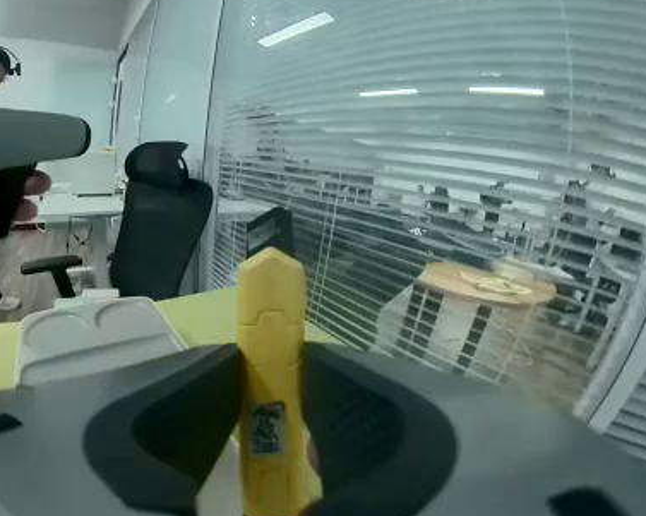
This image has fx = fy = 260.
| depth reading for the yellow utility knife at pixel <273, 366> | 111 millimetres. |
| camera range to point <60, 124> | 82 millimetres. |
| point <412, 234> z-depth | 428 millimetres. |
